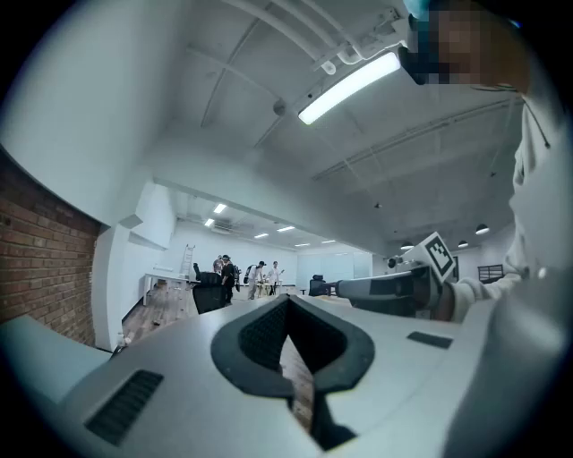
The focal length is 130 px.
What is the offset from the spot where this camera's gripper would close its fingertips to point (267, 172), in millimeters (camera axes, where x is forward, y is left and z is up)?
(2239, 364, 1097)

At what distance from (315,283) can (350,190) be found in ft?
9.678

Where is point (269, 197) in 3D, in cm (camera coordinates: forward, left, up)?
(231.6, 30.9, 56.0)

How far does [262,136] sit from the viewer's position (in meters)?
1.943

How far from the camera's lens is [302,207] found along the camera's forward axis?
281.6 centimetres

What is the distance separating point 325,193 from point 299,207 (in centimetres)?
114.3

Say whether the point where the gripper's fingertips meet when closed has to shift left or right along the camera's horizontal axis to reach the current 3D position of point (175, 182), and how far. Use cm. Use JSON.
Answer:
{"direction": "left", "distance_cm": 142.6}

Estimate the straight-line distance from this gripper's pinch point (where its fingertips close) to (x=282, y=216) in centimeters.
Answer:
235.9

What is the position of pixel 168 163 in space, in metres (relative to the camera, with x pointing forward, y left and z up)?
(1.329, 1.535, 0.862)

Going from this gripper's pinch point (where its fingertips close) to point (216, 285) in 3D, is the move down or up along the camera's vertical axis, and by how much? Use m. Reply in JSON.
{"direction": "down", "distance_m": 0.699}

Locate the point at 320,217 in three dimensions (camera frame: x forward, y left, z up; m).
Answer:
(3.158, -0.791, 0.272)

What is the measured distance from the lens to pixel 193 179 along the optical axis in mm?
1548

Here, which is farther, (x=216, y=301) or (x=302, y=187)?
(x=302, y=187)

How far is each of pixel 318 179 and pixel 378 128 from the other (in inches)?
65.95

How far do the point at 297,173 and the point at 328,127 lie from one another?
1.156 m

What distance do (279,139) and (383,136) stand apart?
6.179 ft

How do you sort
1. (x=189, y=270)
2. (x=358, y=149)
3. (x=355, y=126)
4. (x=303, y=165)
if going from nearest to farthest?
(x=355, y=126), (x=358, y=149), (x=303, y=165), (x=189, y=270)

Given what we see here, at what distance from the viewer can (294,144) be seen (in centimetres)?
229.8

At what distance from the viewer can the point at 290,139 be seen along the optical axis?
2196mm

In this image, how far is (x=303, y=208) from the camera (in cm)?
283.8

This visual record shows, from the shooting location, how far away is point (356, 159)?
243.6 cm

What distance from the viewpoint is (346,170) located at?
9.324 feet

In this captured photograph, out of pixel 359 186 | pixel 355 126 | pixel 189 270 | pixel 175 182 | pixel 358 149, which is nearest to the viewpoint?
pixel 175 182

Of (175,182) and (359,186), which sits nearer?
(175,182)

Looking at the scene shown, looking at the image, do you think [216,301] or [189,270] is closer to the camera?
[216,301]

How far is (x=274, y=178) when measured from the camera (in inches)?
95.94

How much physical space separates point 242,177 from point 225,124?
3.128ft
